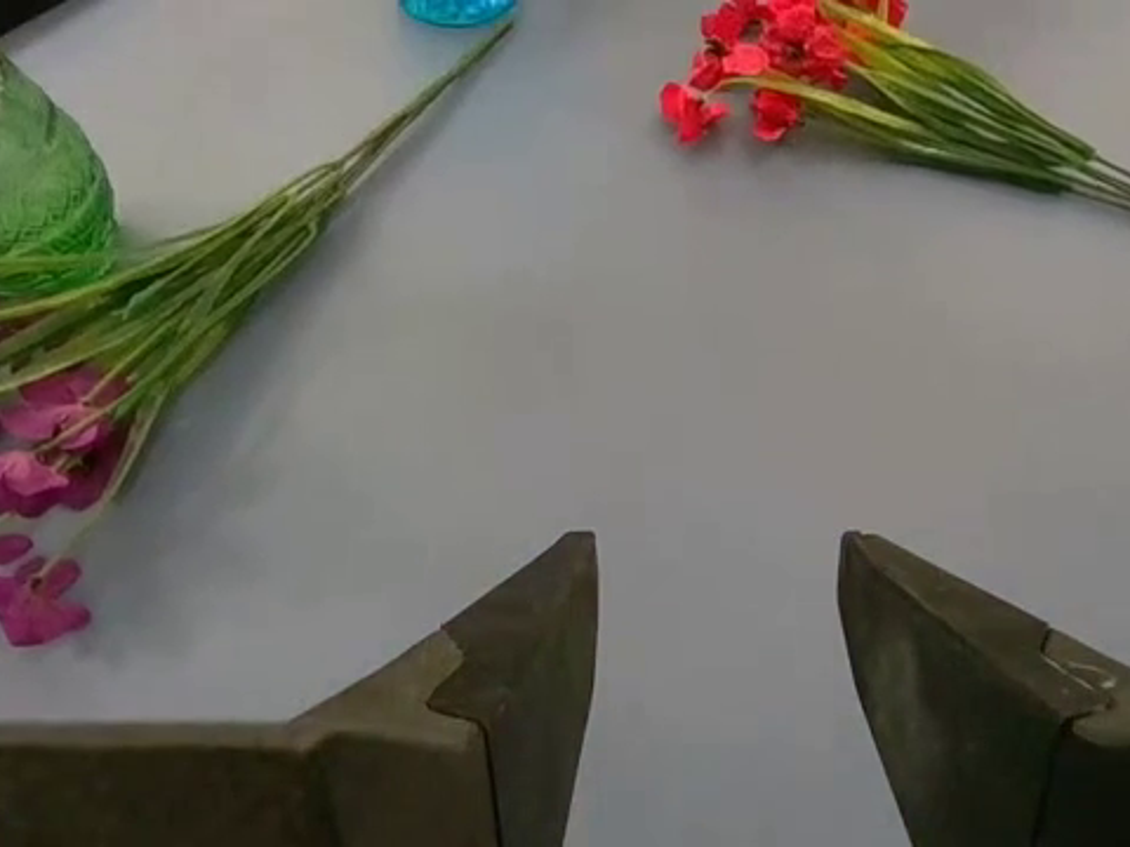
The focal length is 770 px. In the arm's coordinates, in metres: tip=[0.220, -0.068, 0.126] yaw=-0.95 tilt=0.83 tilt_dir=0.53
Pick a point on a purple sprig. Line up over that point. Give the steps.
Purple sprig: at (34, 427)
Spot straight below the gripper: (642, 699)
Gap right in the picture: about -0.190 m
Gap up in the picture: about 0.075 m
Picture right, in the arm's axes = (cos(yaw), sin(yaw)) = (cos(-0.95), sin(-0.95)) = (0.582, -0.813)
Picture up, in the arm's axes = (-sin(yaw), cos(yaw)) = (0.813, 0.582)
Move = gap right * picture right + gap up * picture up = -0.190 * (0.582, -0.813) + 0.075 * (0.813, 0.582) = (-0.050, 0.198) m
New position = tip + move = (0.220, -0.068) + (-0.050, 0.198) = (0.170, 0.130) m
Distance to move = sqrt((-0.050)^2 + 0.198^2) = 0.204 m
Lined up before moving (within 0.02 m)? 0.204 >= 0.02, so no
